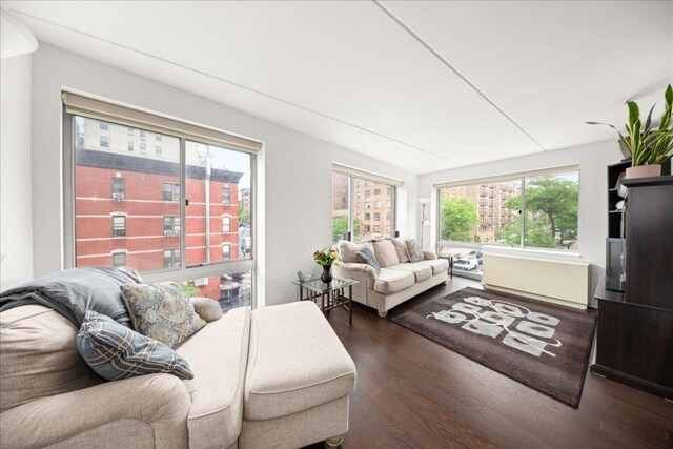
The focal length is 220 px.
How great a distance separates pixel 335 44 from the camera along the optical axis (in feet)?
4.76

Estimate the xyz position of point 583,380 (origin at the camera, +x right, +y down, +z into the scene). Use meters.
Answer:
(1.88, 1.19, 1.69)

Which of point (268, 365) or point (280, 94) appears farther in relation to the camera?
point (280, 94)

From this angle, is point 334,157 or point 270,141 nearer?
point 270,141

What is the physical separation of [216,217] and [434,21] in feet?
8.25

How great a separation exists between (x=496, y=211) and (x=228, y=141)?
475 cm

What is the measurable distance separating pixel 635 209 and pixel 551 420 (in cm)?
162

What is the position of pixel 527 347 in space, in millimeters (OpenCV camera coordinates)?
(1797, 1158, 2090)

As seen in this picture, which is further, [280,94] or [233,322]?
[280,94]

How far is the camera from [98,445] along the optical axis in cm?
77

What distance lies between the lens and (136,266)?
2031mm

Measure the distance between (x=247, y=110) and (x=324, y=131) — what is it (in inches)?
37.5

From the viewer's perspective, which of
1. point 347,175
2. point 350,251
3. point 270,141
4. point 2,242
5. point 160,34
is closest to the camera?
point 2,242

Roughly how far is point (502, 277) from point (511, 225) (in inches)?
41.4

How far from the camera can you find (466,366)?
1.87 meters

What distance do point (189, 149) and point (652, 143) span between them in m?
4.11

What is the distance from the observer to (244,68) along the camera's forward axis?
5.62 feet

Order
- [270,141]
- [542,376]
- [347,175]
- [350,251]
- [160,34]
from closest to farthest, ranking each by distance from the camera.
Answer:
1. [160,34]
2. [542,376]
3. [270,141]
4. [350,251]
5. [347,175]

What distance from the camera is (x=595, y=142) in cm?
315

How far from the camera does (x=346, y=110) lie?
91.8 inches

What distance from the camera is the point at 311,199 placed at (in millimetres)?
3119

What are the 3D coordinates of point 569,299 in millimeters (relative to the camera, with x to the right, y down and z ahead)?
(3313, 1062, 3158)

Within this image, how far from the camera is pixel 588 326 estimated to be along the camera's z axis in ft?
8.36
